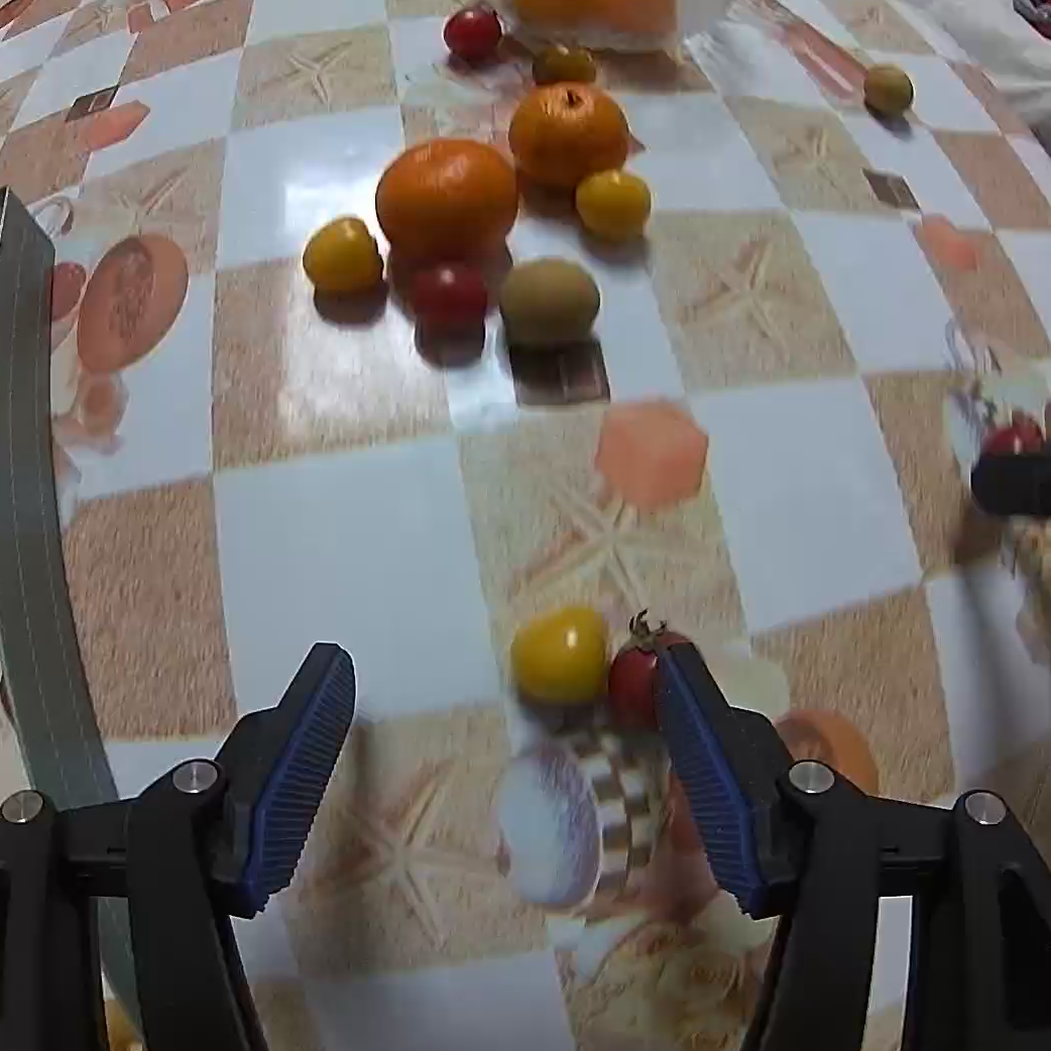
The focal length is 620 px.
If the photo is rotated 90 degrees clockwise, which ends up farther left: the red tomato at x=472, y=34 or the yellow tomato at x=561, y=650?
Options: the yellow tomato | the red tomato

the yellow tomato

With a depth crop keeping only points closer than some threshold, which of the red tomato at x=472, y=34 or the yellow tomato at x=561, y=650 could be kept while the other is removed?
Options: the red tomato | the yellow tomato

the yellow tomato

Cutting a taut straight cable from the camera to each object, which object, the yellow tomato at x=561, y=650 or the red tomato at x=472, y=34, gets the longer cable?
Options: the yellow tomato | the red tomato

the red tomato

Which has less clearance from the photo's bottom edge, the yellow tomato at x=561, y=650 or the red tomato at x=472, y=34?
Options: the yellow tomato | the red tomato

the yellow tomato

